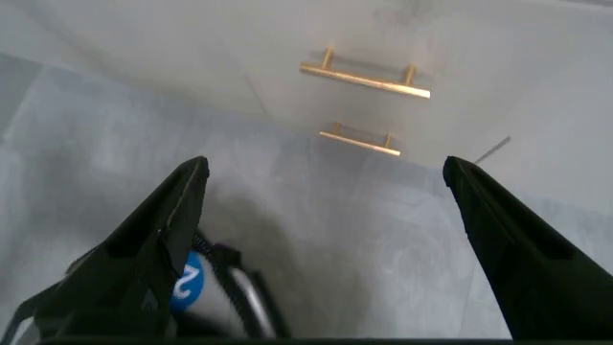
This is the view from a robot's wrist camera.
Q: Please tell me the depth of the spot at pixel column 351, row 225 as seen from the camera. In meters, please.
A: 0.742 m
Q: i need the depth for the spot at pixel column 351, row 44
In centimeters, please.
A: 38.5 cm
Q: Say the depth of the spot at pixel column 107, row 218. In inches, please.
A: 32.8 in
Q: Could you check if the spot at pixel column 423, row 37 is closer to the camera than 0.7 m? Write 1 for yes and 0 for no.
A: 1
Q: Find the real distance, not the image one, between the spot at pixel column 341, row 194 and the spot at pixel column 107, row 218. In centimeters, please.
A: 62.3 cm
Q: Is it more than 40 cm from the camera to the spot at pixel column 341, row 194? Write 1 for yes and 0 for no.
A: 1
